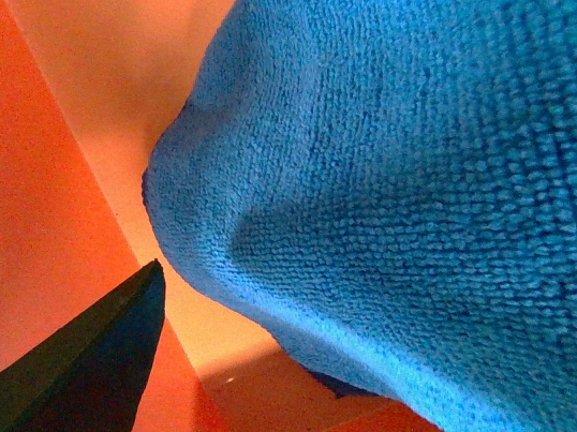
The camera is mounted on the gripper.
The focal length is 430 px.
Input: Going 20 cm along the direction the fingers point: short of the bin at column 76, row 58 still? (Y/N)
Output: N
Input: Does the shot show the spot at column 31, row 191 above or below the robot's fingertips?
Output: above
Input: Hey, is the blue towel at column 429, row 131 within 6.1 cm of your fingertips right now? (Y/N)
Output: Y
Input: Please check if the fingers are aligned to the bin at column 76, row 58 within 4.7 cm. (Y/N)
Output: N
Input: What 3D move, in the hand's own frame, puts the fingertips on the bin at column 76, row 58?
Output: 11.0 cm left, 2.2 cm up and 11.6 cm forward
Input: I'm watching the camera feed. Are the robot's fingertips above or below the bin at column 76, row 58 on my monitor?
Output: below
